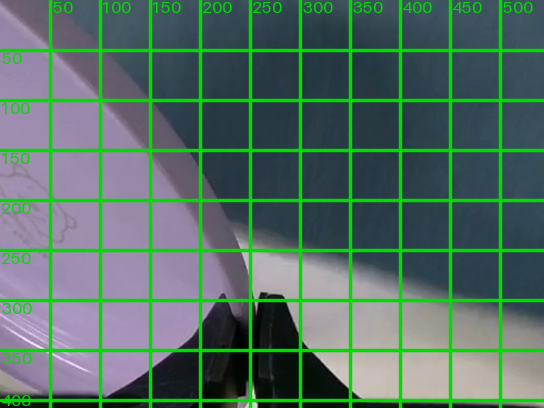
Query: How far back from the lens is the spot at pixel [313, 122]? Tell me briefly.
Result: Looks like 0.256 m.
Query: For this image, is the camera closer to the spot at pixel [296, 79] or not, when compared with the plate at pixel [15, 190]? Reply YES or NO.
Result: NO
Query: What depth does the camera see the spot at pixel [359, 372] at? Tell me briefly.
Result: Depth: 0.280 m.
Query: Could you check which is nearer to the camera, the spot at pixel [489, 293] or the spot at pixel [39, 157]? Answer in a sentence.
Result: The spot at pixel [39, 157] is closer.
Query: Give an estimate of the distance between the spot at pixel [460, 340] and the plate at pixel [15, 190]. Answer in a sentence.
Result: It comes to 0.212 m.
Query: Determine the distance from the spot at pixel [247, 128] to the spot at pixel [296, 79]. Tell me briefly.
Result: 0.036 m or so.
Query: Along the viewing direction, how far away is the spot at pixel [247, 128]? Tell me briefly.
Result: Estimated at 0.270 m.
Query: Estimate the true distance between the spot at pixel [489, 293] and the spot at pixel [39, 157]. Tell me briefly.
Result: Around 0.202 m.
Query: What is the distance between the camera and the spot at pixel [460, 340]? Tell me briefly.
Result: 0.254 m from the camera.
